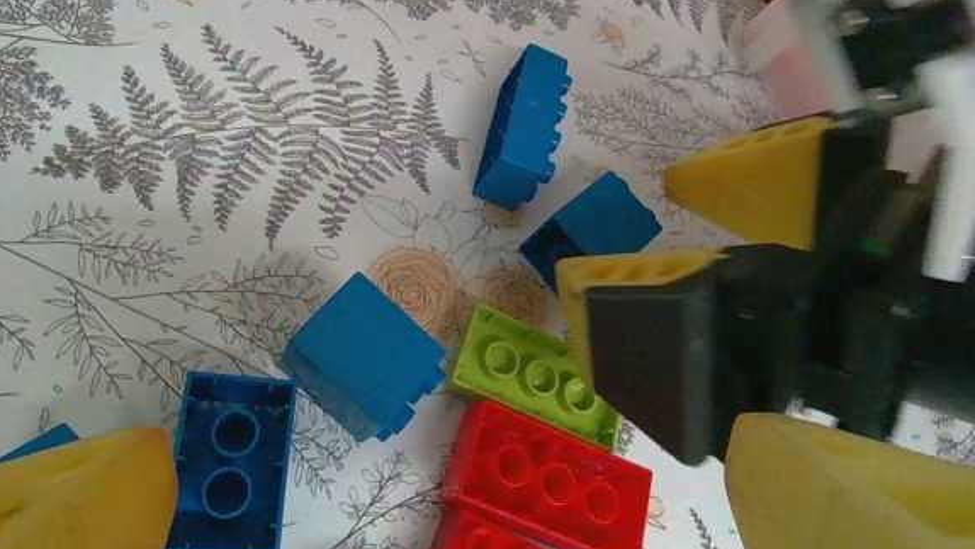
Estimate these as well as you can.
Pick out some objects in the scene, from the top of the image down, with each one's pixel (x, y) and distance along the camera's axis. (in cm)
1. blue toy brick: [522, 138], 25.8 cm
2. blue toy brick: [360, 357], 19.9 cm

